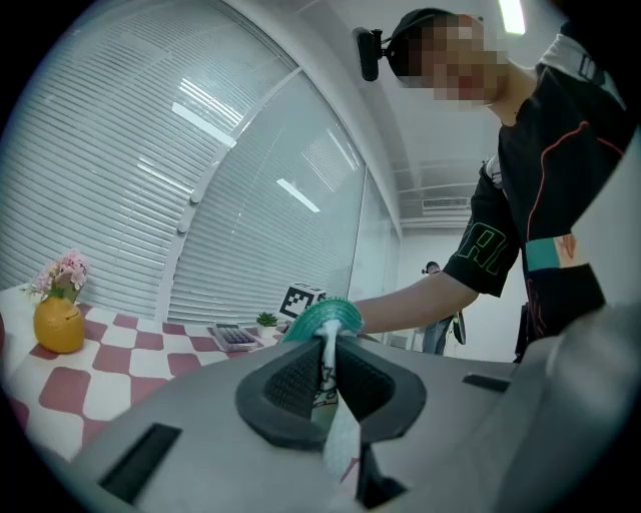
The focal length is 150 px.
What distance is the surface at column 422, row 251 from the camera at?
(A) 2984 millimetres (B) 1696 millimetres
(A) 2984 millimetres
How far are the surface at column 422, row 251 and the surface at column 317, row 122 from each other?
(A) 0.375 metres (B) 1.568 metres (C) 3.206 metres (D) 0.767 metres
(C) 3.206 metres
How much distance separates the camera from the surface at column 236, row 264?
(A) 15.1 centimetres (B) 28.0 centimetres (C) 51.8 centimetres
(C) 51.8 centimetres
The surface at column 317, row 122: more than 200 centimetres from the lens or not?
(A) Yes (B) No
(B) No
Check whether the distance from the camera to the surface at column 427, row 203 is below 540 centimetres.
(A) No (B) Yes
(B) Yes
